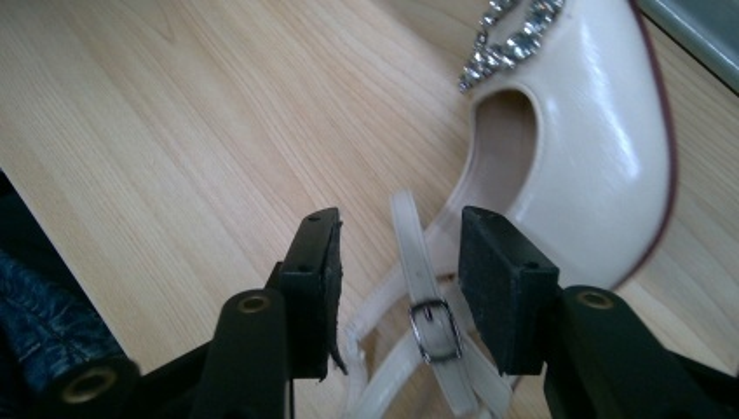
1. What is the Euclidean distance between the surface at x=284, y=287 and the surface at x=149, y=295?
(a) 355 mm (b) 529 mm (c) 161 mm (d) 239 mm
c
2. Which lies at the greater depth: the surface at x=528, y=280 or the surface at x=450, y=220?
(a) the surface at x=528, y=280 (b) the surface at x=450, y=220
b
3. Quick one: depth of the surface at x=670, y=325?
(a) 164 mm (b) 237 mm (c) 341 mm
a
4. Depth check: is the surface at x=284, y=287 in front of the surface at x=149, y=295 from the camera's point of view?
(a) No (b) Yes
b
